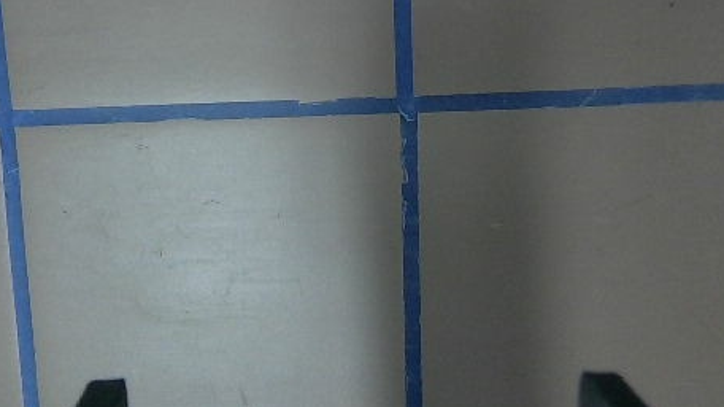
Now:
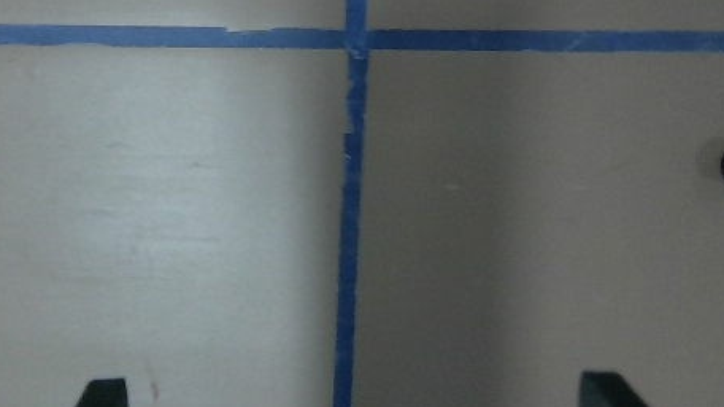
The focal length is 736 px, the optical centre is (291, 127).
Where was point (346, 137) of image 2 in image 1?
[404, 187]
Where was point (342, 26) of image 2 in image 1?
[394, 94]
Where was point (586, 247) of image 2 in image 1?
[616, 271]
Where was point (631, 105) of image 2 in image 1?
[642, 147]
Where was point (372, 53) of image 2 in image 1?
[420, 115]
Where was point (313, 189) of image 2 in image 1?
[377, 232]
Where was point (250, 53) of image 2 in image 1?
[319, 120]
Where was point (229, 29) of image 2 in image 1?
[301, 101]
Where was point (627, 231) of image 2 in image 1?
[650, 255]
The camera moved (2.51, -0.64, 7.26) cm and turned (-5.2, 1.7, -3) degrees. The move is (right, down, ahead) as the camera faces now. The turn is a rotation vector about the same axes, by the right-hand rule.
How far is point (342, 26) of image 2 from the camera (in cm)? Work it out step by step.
In image 1: (394, 94)
Lens distortion: small
With the camera's turn undone = (394, 94) rotated by (5.2, -1.7, 3) degrees = (376, 32)
Shift in x = 376 - 342 = 34 px
Pixels from centre = 376 - 291 = 85 px
Depth = (focal length · move right - pixels from centre · move ahead) / shift = (736 · 2.51 - 85 · 7.26) / 34 = (1847.36 - 617.1) / 34 = 1230.26 / 34 = 36.2 cm
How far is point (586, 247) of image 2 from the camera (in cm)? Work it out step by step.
In image 1: (616, 271)
Lens distortion: small
With the camera's turn undone = (616, 271) rotated by (5.2, -1.7, 3) degrees = (580, 217)
Shift in y = 217 - 247 = -30 px
Pixels from centre = 217 - 127 = 90 px
Depth = (focal length · move down - pixels from centre · move ahead) / shift = (736 · (-0.64) - 90 · 7.26) / (-30) = (-471.04 - 653.4) / (-30) = -1124.44 / (-30) = 37.5 cm
